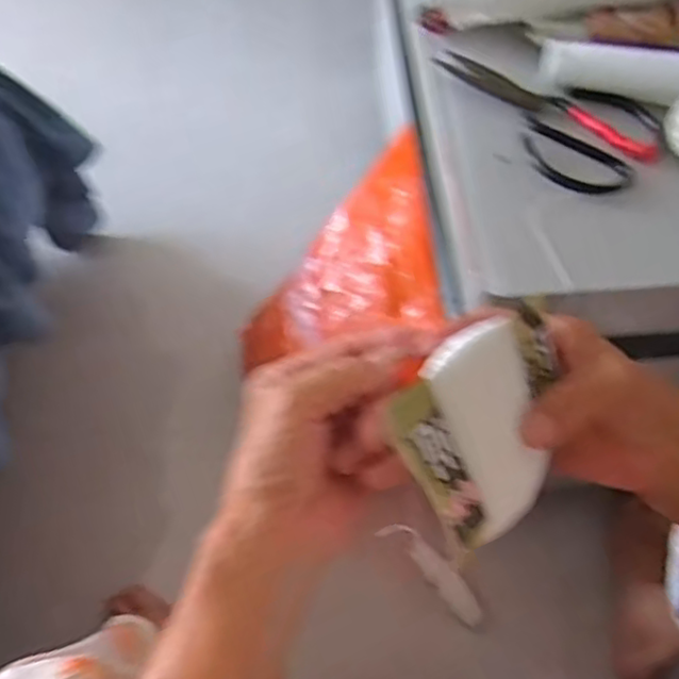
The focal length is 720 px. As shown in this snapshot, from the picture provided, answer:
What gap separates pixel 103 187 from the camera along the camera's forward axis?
198.9 cm

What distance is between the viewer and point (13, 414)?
1087 mm

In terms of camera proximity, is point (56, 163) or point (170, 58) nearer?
point (56, 163)

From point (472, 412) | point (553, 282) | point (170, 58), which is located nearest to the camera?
point (472, 412)

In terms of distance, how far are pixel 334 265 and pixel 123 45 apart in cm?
140.5

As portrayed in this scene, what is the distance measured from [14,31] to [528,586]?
181.6 centimetres

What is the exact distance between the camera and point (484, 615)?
0.779 meters

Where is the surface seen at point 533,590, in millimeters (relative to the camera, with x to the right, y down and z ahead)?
(212, 273, 765)

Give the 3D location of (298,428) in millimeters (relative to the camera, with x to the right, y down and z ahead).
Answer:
(-18, 39, 316)

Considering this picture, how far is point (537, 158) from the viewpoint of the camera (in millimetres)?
549

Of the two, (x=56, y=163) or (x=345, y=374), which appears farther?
(x=56, y=163)

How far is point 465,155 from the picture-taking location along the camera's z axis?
1.842 ft

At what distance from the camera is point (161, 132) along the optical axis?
1.951m

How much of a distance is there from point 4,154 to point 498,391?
0.656 meters

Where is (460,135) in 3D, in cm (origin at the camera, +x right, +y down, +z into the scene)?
(9.6, -16.1, 57.1)

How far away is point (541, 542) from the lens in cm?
74.9

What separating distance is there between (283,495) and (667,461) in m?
0.191

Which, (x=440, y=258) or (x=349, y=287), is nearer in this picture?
(x=440, y=258)

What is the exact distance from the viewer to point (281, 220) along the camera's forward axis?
6.207 ft

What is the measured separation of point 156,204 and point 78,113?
0.977 feet

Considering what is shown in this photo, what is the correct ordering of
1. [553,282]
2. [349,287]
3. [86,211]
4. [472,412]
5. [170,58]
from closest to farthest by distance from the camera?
[472,412] < [553,282] < [349,287] < [86,211] < [170,58]

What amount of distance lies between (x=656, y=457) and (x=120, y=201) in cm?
188.8

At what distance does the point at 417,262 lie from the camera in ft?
2.046
